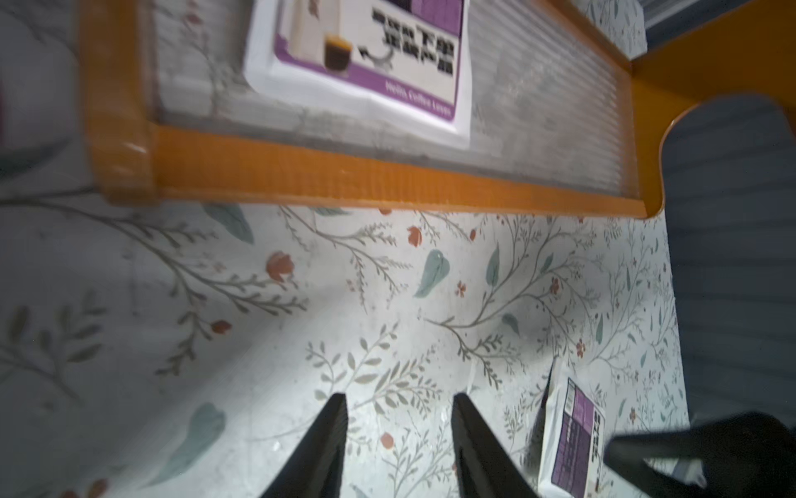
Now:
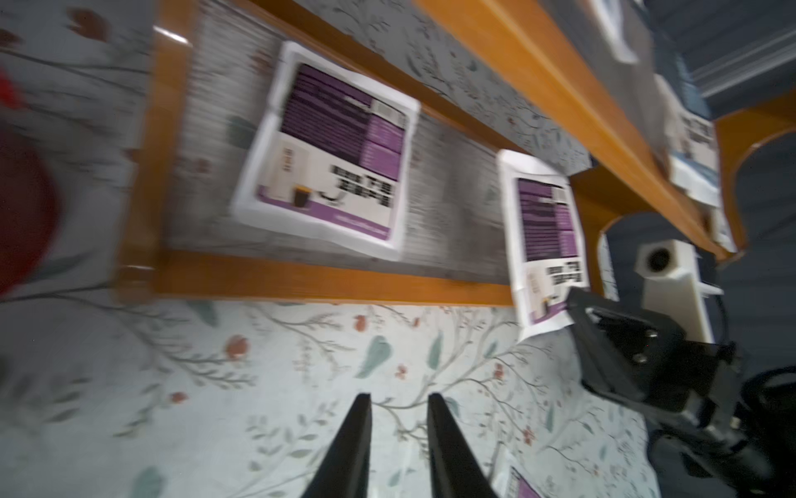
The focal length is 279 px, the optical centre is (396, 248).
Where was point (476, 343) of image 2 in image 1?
[533, 257]
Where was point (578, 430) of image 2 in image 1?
[624, 340]
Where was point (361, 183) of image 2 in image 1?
[412, 37]
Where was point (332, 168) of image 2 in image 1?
[374, 14]
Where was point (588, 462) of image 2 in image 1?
[630, 369]
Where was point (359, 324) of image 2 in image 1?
[413, 237]
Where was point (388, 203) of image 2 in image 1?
[449, 69]
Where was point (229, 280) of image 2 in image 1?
[260, 174]
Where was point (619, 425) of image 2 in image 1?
[658, 333]
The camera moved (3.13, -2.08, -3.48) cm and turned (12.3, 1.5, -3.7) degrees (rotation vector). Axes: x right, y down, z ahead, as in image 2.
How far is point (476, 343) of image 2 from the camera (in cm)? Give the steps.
In image 1: (533, 257)
Lens distortion: small
With the camera's turn undone = (533, 257) rotated by (-12.3, -1.5, 3.7) degrees = (526, 327)
Shift in x = 526 - 476 = 50 px
Pixels from centre = 526 - 396 = 130 px
Depth = (focal length * move right - pixels from centre * move ahead) / shift = (279 * 3.13 - 130 * (-3.48)) / 50 = (873.27 - (-452.4)) / 50 = 1325.67 / 50 = 26.5 cm
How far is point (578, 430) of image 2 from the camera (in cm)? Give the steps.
In image 1: (624, 340)
Lens distortion: small, but non-square pixels can throw off triangulation
Depth by eye ≈ 35.6 cm
